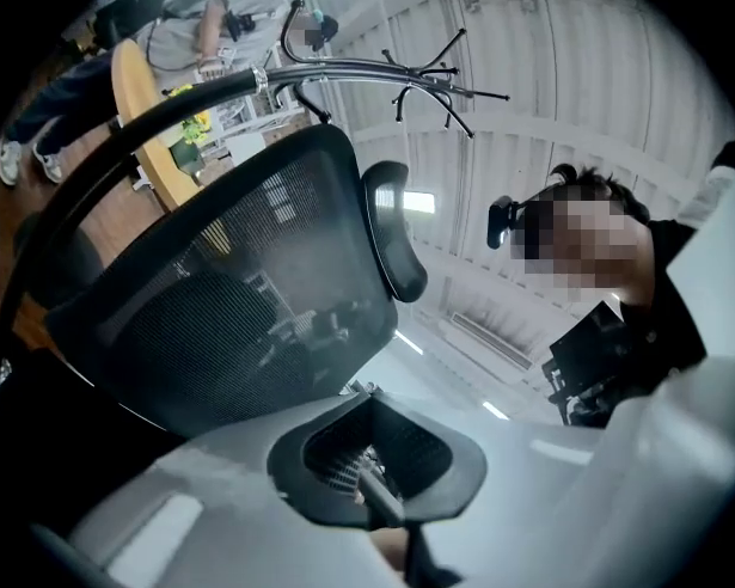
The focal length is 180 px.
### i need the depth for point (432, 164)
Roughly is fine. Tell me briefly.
It's roughly 1.8 m from the lens.

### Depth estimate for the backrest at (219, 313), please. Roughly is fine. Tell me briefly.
Maybe 0.2 m.

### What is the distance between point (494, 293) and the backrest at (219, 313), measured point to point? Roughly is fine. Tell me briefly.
approx 2.4 m

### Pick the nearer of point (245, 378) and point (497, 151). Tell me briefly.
Should be point (245, 378).

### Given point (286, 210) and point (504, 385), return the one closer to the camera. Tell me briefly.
Point (286, 210) sits closer.

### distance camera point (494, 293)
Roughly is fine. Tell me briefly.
Estimated at 1.9 m.

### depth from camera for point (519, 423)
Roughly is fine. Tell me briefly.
Estimated at 2.4 m.

